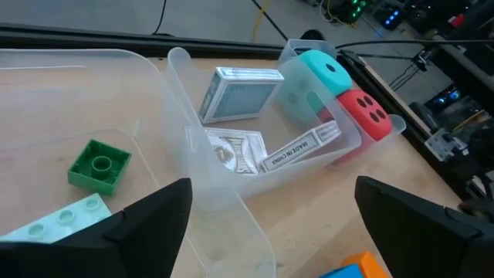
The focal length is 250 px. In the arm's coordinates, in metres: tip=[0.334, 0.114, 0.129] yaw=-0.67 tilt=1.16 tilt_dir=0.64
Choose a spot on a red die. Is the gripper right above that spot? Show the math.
Red die: pixel (369, 115)
Where the gripper would land: (176, 265)
Offset right in the picture ≈ 0.185 m
Offset up in the picture ≈ 0.182 m
Picture right, in the arm's axes = (cos(yaw), sin(yaw)) = (cos(-0.67), sin(-0.67)) = (0.784, -0.621)
Picture up, in the arm's axes = (-sin(yaw), cos(yaw)) = (0.621, 0.784)
Move = offset right * picture right + offset up * picture up = 0.185 * (0.784, -0.621) + 0.182 * (0.621, 0.784) = (0.258, 0.028) m
Goal = tip + move = (0.334, 0.114) + (0.258, 0.028) = (0.592, 0.142) m
Length of the move = sqrt(0.258^2 + 0.028^2) = 0.260 m
Lined up (within 0.02 m)? 0.260 >= 0.02, so no
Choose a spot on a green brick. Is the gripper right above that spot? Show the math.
Green brick: pixel (100, 164)
Where the gripper would land: (176, 265)
Offset right in the picture ≈ -0.078 m
Offset up in the picture ≈ 0.056 m
Picture right, in the arm's axes = (cos(yaw), sin(yaw)) = (cos(-0.67), sin(-0.67)) = (0.784, -0.621)
Picture up, in the arm's axes = (-sin(yaw), cos(yaw)) = (0.621, 0.784)
Move = offset right * picture right + offset up * picture up = -0.078 * (0.784, -0.621) + 0.056 * (0.621, 0.784) = (-0.026, 0.092) m
Goal = tip + move = (0.334, 0.114) + (-0.026, 0.092) = (0.308, 0.206) m
Length of the move = sqrt((-0.026)^2 + 0.092^2) = 0.096 m
Lined up (within 0.02 m)? 0.096 >= 0.02, so no
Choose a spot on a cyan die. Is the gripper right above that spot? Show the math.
Cyan die: pixel (304, 95)
Where the gripper would land: (176, 265)
Offset right in the picture ≈ 0.112 m
Offset up in the picture ≈ 0.213 m
Picture right, in the arm's axes = (cos(yaw), sin(yaw)) = (cos(-0.67), sin(-0.67)) = (0.784, -0.621)
Picture up, in the arm's axes = (-sin(yaw), cos(yaw)) = (0.621, 0.784)
Move = offset right * picture right + offset up * picture up = 0.112 * (0.784, -0.621) + 0.213 * (0.621, 0.784) = (0.220, 0.097) m
Goal = tip + move = (0.334, 0.114) + (0.220, 0.097) = (0.554, 0.211) m
Length of the move = sqrt(0.220^2 + 0.097^2) = 0.240 m
Lined up (within 0.02 m)? 0.240 >= 0.02, so no
